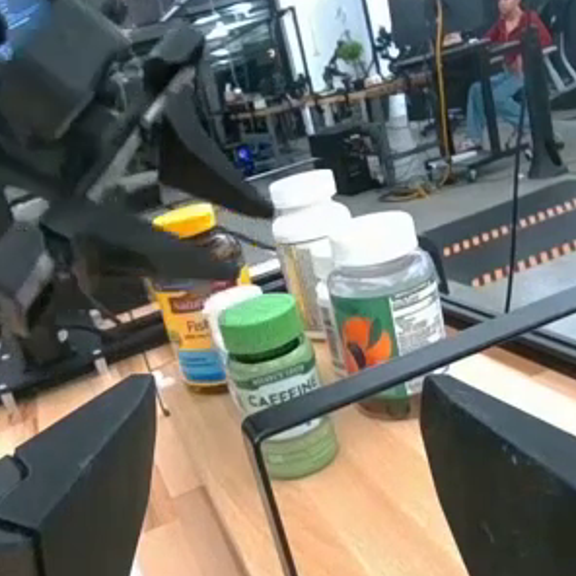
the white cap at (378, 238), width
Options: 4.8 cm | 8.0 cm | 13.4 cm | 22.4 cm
4.8 cm
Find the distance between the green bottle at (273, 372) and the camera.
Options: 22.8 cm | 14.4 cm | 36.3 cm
36.3 cm
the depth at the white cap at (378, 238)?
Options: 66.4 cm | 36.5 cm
36.5 cm
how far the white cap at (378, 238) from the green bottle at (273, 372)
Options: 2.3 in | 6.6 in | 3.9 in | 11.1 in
3.9 in
